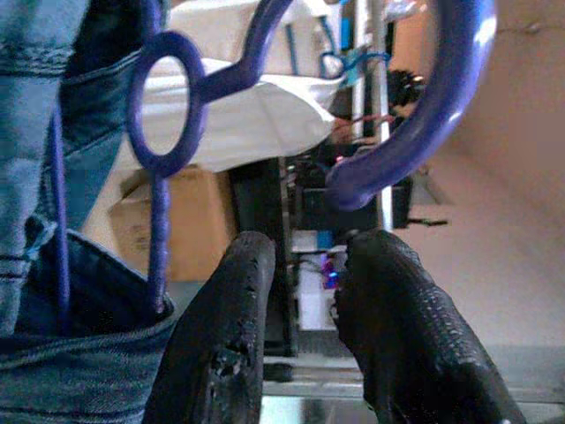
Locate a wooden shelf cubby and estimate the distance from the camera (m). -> I don't see the wooden shelf cubby anywhere in the frame.
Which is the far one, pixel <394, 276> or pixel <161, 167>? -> The farther one is pixel <161, 167>.
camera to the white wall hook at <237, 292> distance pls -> I don't see any white wall hook in this image.
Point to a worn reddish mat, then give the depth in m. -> I can't answer that: there isn't a worn reddish mat in the photo.
